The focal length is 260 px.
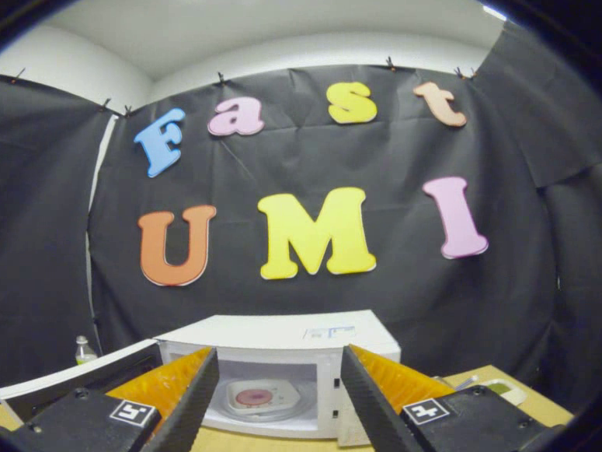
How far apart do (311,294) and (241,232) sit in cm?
29.5

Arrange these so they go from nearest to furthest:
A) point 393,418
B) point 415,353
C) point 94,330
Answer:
point 393,418 < point 415,353 < point 94,330

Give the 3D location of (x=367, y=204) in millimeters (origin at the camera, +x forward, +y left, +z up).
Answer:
(704, -194, 74)

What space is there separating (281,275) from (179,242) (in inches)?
14.54

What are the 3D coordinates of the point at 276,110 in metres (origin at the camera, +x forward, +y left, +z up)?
(0.848, 0.079, 0.496)

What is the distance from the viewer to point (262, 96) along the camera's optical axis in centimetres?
87.4

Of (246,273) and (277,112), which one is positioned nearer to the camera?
(246,273)

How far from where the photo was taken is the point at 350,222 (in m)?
0.696

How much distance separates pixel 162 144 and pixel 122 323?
0.813 metres

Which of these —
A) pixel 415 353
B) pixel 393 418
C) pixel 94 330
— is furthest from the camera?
pixel 94 330

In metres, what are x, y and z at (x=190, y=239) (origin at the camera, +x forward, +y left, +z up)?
(0.748, 0.355, -0.043)

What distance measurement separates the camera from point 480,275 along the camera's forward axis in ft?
1.884

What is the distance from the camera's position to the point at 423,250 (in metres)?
0.627

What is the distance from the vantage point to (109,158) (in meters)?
0.844

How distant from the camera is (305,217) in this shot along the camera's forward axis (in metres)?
0.721

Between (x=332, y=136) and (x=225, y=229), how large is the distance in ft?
1.616

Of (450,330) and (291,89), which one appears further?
(291,89)

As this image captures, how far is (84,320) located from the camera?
66.5 centimetres

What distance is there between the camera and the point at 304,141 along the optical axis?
31.36 inches

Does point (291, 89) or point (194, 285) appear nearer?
point (194, 285)

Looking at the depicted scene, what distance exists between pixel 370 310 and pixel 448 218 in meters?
0.375

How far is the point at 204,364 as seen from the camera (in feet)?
0.367

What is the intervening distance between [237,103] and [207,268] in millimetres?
733
